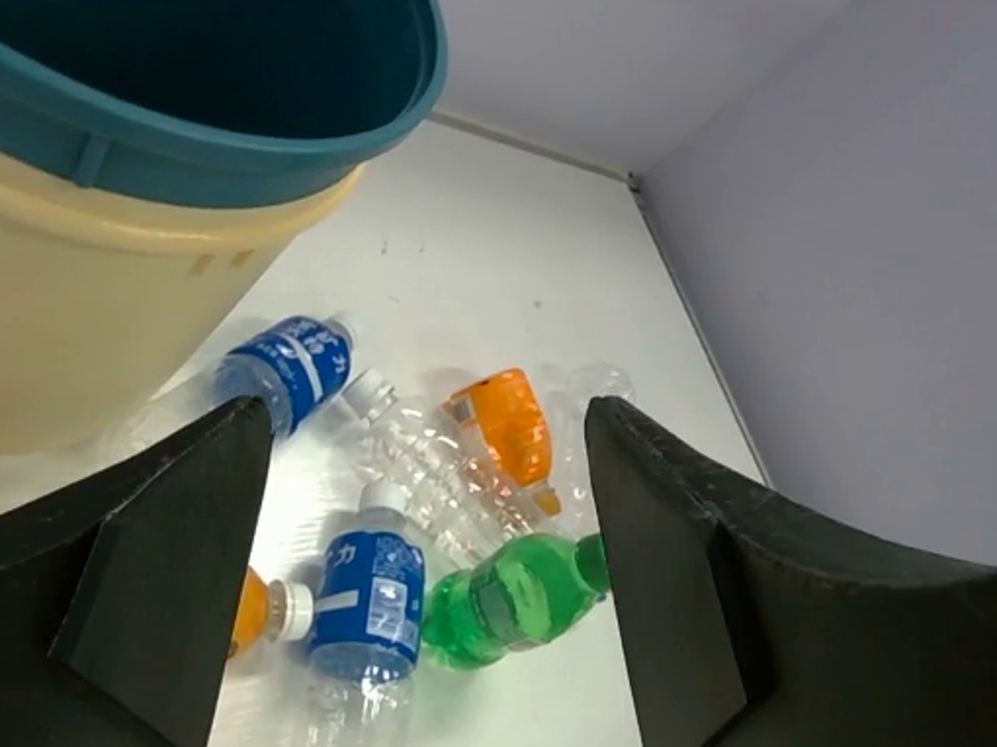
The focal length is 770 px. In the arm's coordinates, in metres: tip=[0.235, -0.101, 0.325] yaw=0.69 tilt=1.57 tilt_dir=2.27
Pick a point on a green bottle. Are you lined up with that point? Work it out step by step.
Green bottle: pixel (513, 593)
Spot straight below the gripper: (42, 718)
Gap right in the picture: about 0.214 m
Gap up in the picture: about 0.077 m
Picture right, in the arm's axes = (cos(yaw), sin(yaw)) = (cos(0.69), sin(0.69)) = (0.771, 0.637)
Picture up, in the arm's axes = (-sin(yaw), cos(yaw)) = (-0.637, 0.771)
Move = gap right * picture right + gap up * picture up = 0.214 * (0.771, 0.637) + 0.077 * (-0.637, 0.771) = (0.116, 0.196) m
Goal = tip + move = (0.235, -0.101) + (0.116, 0.196) = (0.351, 0.095) m
Length of the move = sqrt(0.116^2 + 0.196^2) = 0.228 m
Lined up (within 0.02 m)? 0.228 >= 0.02, so no
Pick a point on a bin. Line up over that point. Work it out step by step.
Bin: pixel (59, 306)
Spot straight below the gripper: (42, 718)
Gap right in the picture: about -0.064 m (measured parallel to the ground, though from here the point appears right of the landing spot)
Gap up in the picture: about 0.097 m
Picture right, in the arm's axes = (cos(yaw), sin(yaw)) = (cos(0.69), sin(0.69)) = (0.771, 0.637)
Picture up, in the arm's axes = (-sin(yaw), cos(yaw)) = (-0.637, 0.771)
Move = gap right * picture right + gap up * picture up = -0.064 * (0.771, 0.637) + 0.097 * (-0.637, 0.771) = (-0.111, 0.034) m
Goal = tip + move = (0.235, -0.101) + (-0.111, 0.034) = (0.124, -0.067) m
Length of the move = sqrt((-0.111)^2 + 0.034^2) = 0.116 m
Lined up to begin with (within 0.02 m)? 0.116 >= 0.02, so no
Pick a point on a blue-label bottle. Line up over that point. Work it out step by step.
Blue-label bottle: pixel (368, 599)
Spot straight below the gripper: (42, 718)
Gap right in the picture: about 0.138 m
Gap up in the picture: about 0.069 m
Picture right, in the arm's axes = (cos(yaw), sin(yaw)) = (cos(0.69), sin(0.69)) = (0.771, 0.637)
Picture up, in the arm's axes = (-sin(yaw), cos(yaw)) = (-0.637, 0.771)
Move = gap right * picture right + gap up * picture up = 0.138 * (0.771, 0.637) + 0.069 * (-0.637, 0.771) = (0.062, 0.141) m
Goal = tip + move = (0.235, -0.101) + (0.062, 0.141) = (0.297, 0.040) m
Length of the move = sqrt(0.062^2 + 0.141^2) = 0.154 m
Lined up to begin with (within 0.02 m)? 0.154 >= 0.02, so no
